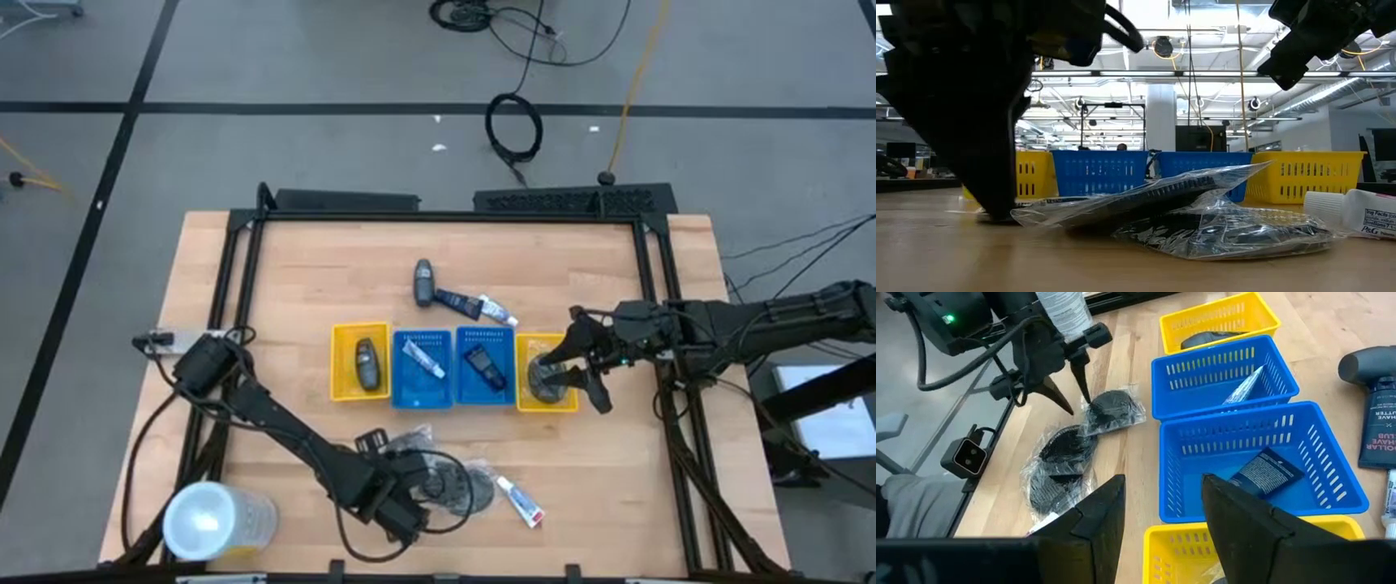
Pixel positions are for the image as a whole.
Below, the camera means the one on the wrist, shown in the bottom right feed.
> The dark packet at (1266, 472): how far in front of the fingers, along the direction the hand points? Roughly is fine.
Still 14 centimetres.
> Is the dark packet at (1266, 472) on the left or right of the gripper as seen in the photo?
Right.
